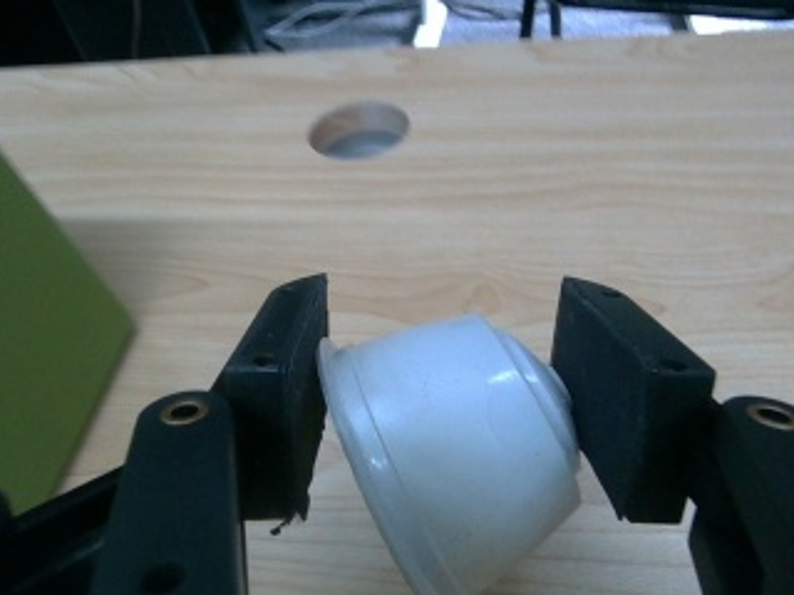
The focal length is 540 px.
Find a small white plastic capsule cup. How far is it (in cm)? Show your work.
Pixel: (445, 402)
Endpoints: (359, 480), (566, 411)
Size in pixels = sqrt((566 - 359)**2 + (480 - 411)**2) = 218 px
Actual size ~ 3.4 cm
Distance = focal length * actual size / size in pixels = 540 * 3.4 / 218 = 8.4 cm
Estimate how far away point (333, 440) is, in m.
0.16
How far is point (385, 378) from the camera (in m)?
0.08
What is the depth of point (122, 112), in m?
0.31
